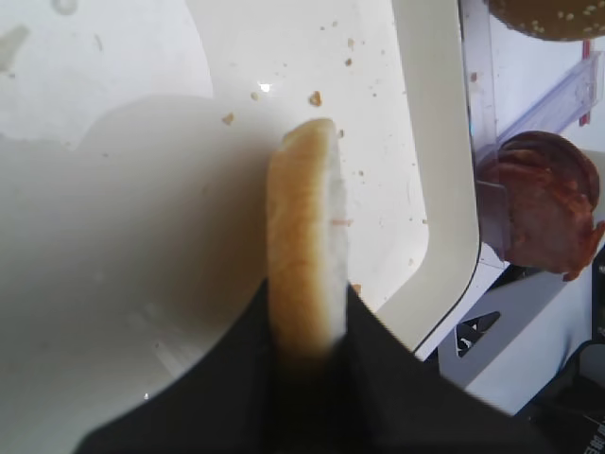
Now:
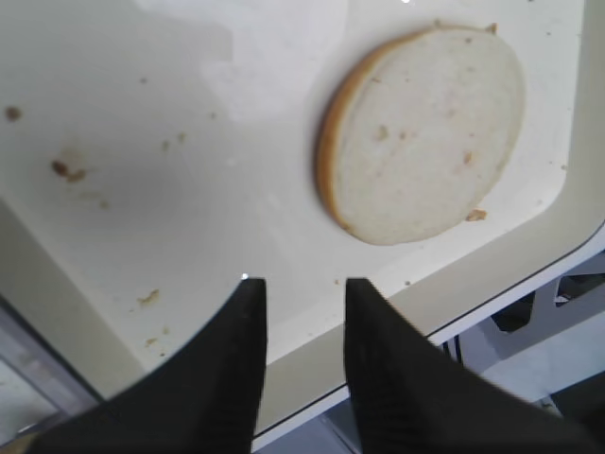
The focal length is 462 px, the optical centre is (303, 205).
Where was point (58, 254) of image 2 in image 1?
out of view
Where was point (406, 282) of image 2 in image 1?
hidden
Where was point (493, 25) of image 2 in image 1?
[315, 91]
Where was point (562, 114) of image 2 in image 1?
[409, 171]
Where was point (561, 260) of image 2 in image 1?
[447, 318]
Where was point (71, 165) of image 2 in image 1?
out of view
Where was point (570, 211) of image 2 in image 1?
[442, 264]
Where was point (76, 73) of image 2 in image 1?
out of view
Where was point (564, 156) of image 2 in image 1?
[422, 211]
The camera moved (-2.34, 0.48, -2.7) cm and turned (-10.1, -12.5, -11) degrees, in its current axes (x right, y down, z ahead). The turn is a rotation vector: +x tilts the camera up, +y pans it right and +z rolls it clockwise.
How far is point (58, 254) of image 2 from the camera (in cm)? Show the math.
Match in image 1: out of view, so can't triangulate
Depth ≈ 15.6 cm
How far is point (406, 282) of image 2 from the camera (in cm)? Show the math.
Match in image 1: hidden, so can't triangulate
Depth ≈ 24.2 cm
